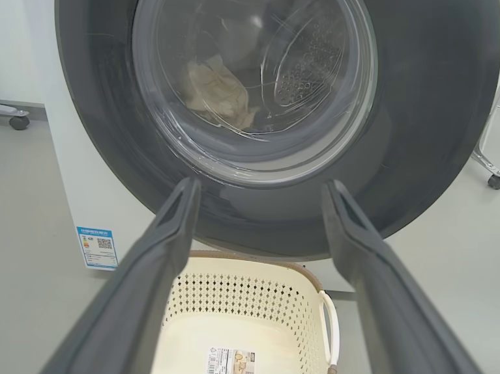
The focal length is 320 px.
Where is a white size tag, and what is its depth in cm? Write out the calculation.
Pixel: (229, 361)
Edges: (207, 364), (254, 364)
Span in pixels = 254 - 207 = 47 px
Physical span ≈ 7.7 cm
Depth = focal length · physical span / span in pixels = 320 · 7.7 / 47 = 52.4 cm
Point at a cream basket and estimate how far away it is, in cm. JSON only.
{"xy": [250, 305], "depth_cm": 58.4}
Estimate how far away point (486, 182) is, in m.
1.15
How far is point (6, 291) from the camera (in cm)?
60.8
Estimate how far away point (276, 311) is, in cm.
57.7
